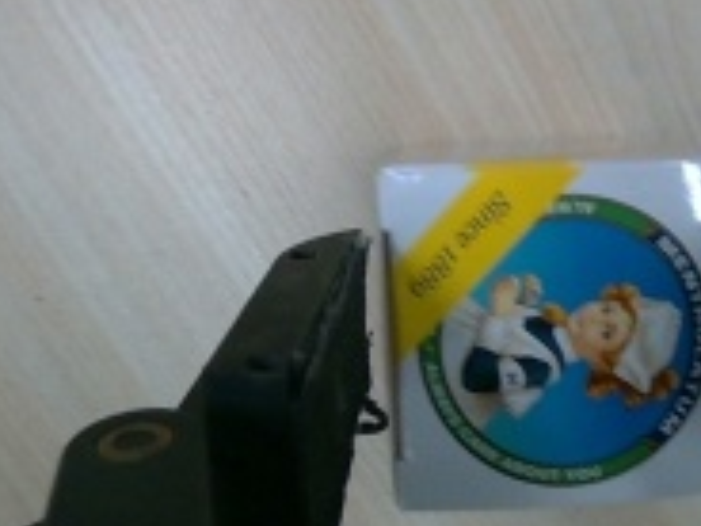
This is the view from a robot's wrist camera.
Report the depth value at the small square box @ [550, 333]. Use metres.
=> ~0.099 meters
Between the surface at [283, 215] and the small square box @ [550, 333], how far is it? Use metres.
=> ~0.080 meters
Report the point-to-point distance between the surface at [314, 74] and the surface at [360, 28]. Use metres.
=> ~0.012 meters
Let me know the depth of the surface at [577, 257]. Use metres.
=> ~0.097 meters
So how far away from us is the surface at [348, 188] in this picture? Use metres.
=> ~0.165 meters
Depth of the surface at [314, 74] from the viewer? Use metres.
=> ~0.162 meters
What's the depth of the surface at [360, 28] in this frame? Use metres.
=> ~0.159 meters
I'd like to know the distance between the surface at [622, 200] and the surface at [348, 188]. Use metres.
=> ~0.077 meters
